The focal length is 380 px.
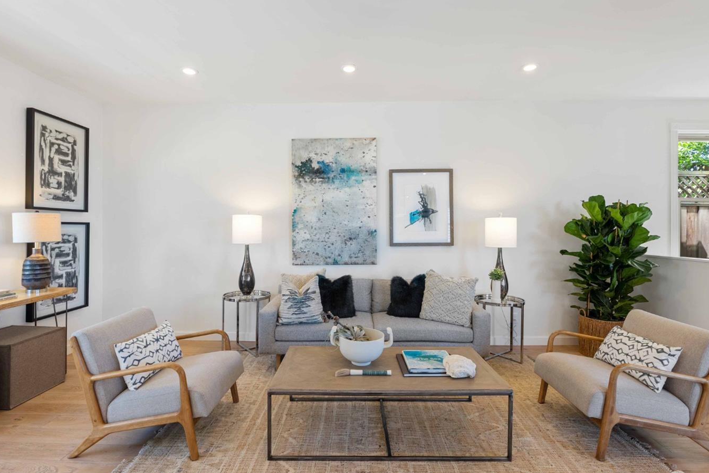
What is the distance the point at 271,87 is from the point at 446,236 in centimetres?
243

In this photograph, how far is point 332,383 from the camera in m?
2.17

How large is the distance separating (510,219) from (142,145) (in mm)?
4116

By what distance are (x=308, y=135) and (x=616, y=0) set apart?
9.59ft

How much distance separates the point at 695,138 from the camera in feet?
13.8

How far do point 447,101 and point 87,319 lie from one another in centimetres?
463

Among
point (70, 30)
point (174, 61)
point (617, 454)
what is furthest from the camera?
point (174, 61)

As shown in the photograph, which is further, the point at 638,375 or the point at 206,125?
the point at 206,125

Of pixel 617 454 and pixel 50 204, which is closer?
pixel 617 454

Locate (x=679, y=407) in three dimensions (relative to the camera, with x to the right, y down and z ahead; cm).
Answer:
(182, 96, 212)

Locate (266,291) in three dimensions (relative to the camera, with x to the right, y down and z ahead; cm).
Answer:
(-98, 61, 422)

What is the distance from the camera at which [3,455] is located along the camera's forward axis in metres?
2.21

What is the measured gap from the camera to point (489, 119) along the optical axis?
418 centimetres

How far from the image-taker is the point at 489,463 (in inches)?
83.9

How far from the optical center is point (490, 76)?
11.2 ft

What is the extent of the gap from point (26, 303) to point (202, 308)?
1.70m

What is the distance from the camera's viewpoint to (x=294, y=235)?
4225mm

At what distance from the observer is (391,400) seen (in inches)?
88.6

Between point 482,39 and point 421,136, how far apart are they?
1546 mm

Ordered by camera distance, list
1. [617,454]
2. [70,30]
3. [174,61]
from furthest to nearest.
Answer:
[174,61], [70,30], [617,454]

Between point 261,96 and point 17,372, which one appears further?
point 261,96

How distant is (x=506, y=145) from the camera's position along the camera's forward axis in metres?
4.19

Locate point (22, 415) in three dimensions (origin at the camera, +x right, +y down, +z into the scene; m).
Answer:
(-2.30, 1.24, 2.64)
